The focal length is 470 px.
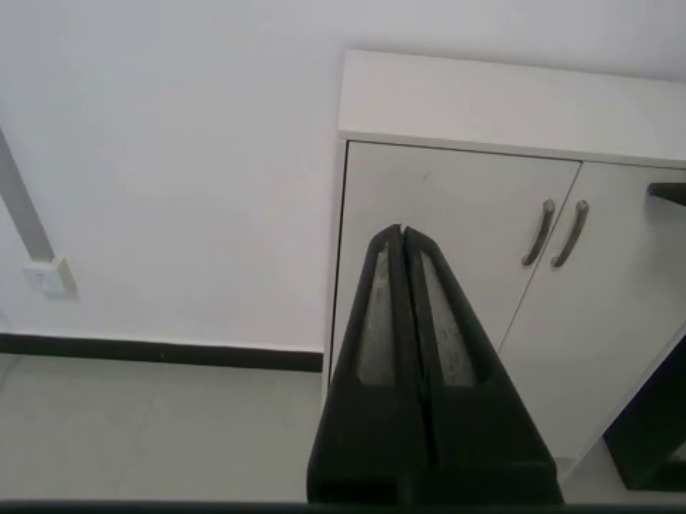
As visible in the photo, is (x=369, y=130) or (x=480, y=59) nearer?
(x=369, y=130)

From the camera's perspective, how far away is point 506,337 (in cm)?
66.4

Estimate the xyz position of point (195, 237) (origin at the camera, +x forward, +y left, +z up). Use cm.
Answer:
(92.0, 28.6, 3.7)

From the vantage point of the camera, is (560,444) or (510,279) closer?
(510,279)

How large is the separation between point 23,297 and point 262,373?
545mm

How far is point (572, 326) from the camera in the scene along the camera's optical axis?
64.3cm

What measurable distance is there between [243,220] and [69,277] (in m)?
0.410

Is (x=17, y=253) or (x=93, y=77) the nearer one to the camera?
(x=93, y=77)

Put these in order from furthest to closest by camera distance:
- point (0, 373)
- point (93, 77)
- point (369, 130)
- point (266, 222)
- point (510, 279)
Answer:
1. point (0, 373)
2. point (266, 222)
3. point (93, 77)
4. point (510, 279)
5. point (369, 130)

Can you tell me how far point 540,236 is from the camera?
532 mm

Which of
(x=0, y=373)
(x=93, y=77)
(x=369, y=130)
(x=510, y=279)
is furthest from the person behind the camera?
(x=0, y=373)

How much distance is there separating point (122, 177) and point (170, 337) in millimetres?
431

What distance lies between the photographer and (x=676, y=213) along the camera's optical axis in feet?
1.703

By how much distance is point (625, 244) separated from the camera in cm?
54.9

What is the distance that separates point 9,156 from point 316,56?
0.550 metres

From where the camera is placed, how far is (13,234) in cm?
92.7

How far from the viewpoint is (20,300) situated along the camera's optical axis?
104.8cm

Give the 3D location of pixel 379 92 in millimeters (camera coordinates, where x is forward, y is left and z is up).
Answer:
(544, -42, 191)

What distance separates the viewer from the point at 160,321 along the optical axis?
3.552 ft

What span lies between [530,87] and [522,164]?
0.192 metres

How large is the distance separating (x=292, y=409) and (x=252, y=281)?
0.330 meters

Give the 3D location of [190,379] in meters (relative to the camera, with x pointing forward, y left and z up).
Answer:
(1.138, 0.366, -0.294)

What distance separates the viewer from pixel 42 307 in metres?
1.059
